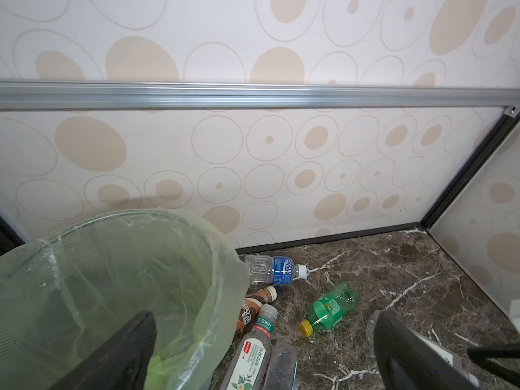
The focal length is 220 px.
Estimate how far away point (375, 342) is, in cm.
9.4
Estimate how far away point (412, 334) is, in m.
0.077
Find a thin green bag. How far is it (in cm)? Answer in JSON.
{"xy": [46, 303], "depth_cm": 29.3}
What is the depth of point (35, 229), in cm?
47.8
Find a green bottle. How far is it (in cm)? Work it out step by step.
Pixel: (340, 301)
Opposite edges: (301, 332), (353, 289)
Size in pixels = √((353 - 301)² + (332 - 289)²) = 67 px
Real size ≈ 16.1 cm
Depth = focal length × real size / size in pixels = 220 × 16.1 / 67 = 52.9 cm
